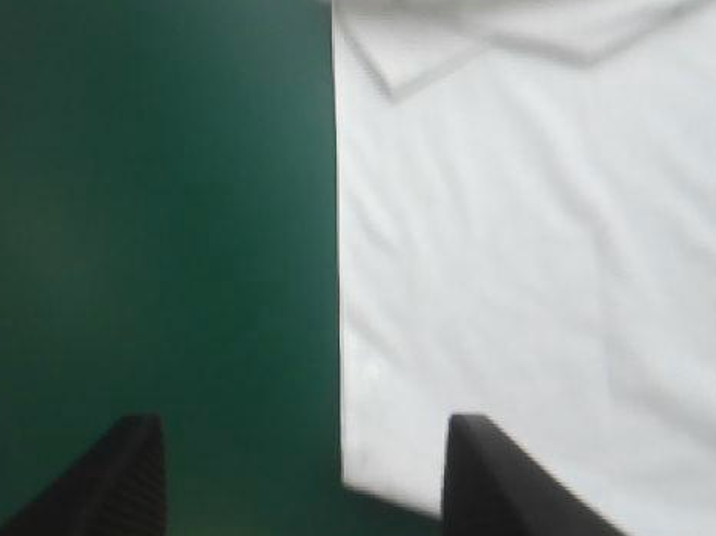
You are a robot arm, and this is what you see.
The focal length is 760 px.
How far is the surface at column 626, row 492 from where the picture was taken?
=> 34.3 cm
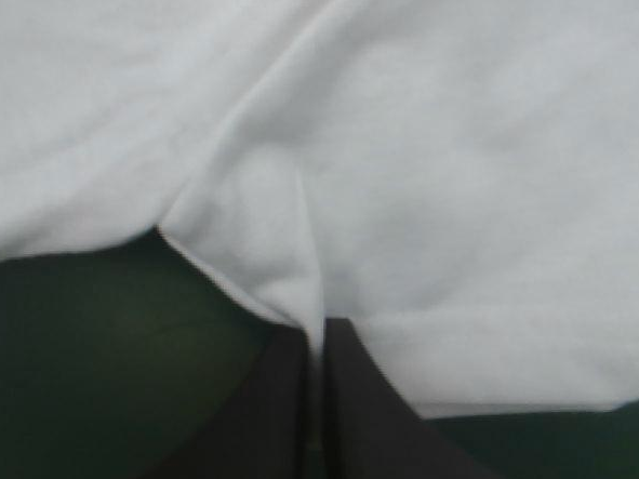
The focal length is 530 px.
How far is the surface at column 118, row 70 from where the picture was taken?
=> 9.9 cm
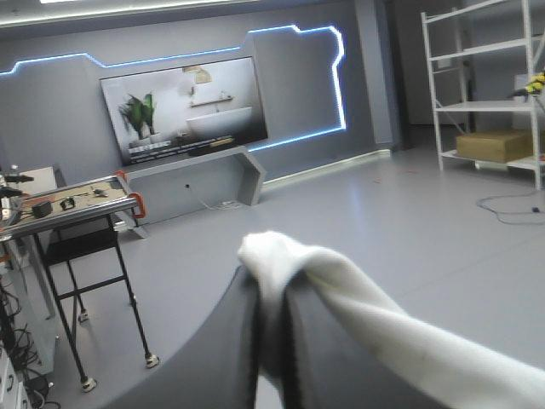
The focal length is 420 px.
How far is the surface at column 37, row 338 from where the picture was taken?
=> 252.8 cm
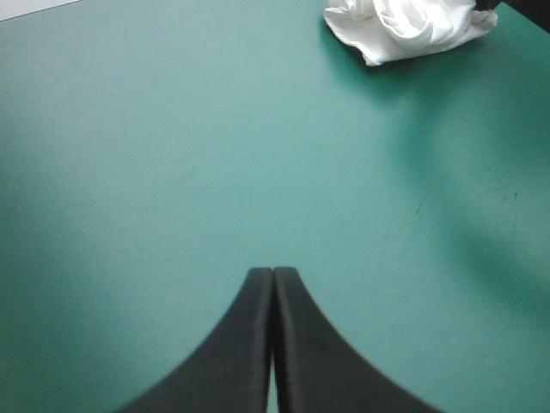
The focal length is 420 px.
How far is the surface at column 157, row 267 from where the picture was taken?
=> 40.6 cm
